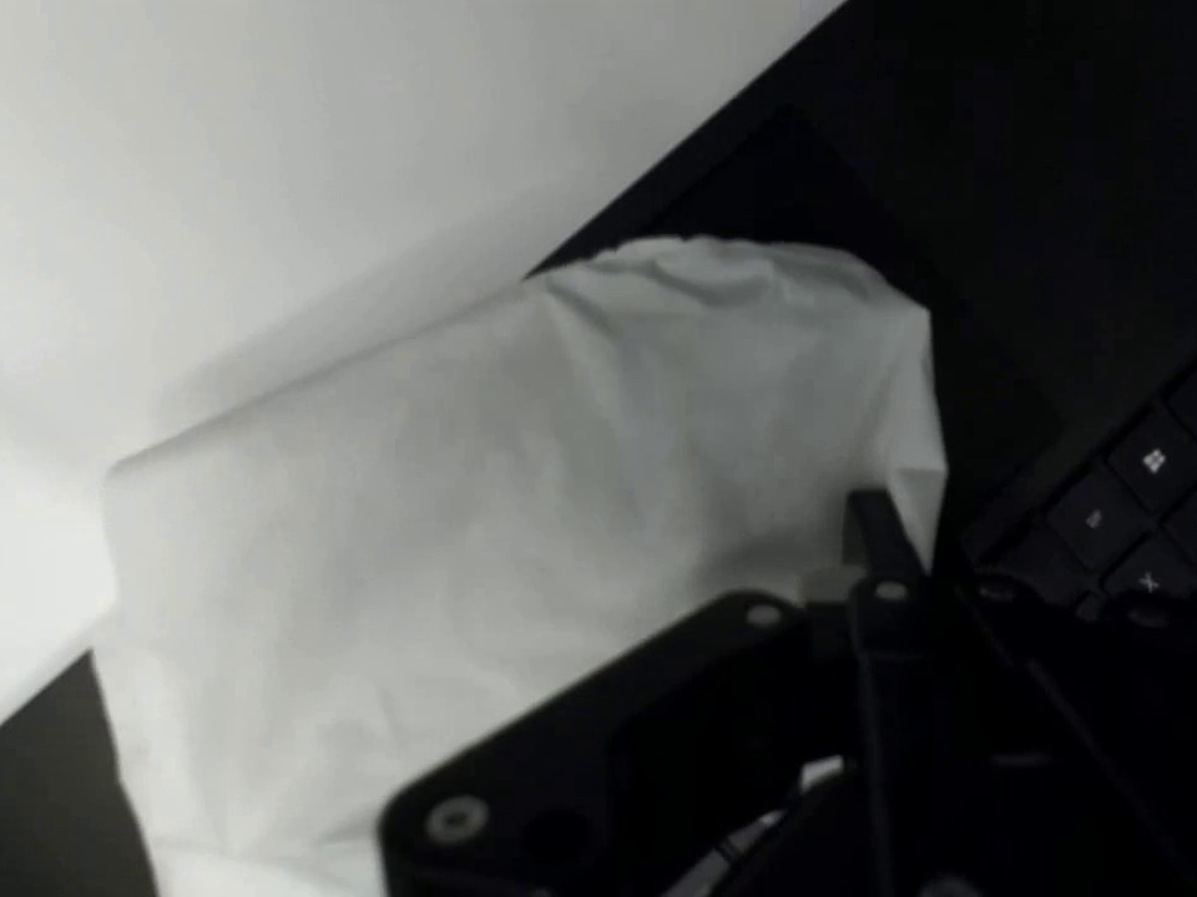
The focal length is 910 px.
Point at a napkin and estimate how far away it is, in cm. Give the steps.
Pixel: (478, 536)
Opposite edges: (114, 737), (933, 376)
Apparent size = sqrt((933 - 114)**2 + (737 - 376)**2) = 895 px
Real size ~ 15.9 cm
Depth = focal length * real size / apparent size = 910 * 15.9 / 895 = 16.2 cm
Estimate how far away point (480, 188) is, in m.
0.187
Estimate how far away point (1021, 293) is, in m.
0.198
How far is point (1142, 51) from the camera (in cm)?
20.1
